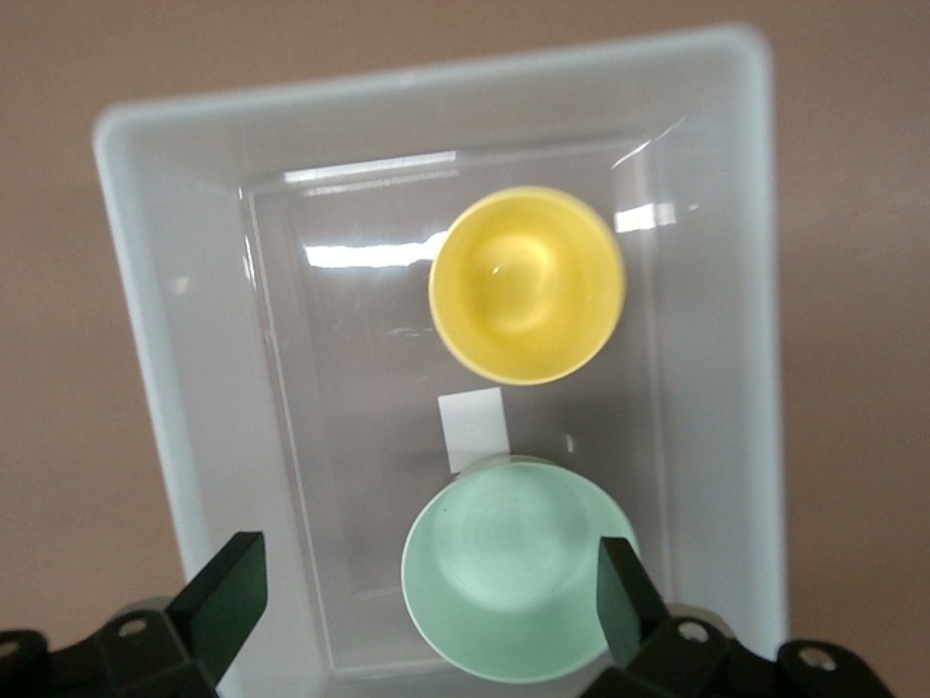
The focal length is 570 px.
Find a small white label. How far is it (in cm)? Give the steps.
Location: (472, 431)
Edge pixels: (468, 391), (479, 459)
Span in pixels = √((479 − 468)² + (459 − 391)²) = 69 px
True span ≈ 4.0 cm
Distance from the camera = focal length × true span / span in pixels = 570 × 4.0 / 69 = 33.0 cm
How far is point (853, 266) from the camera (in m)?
0.306
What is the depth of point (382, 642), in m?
0.342
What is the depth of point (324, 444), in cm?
32.3
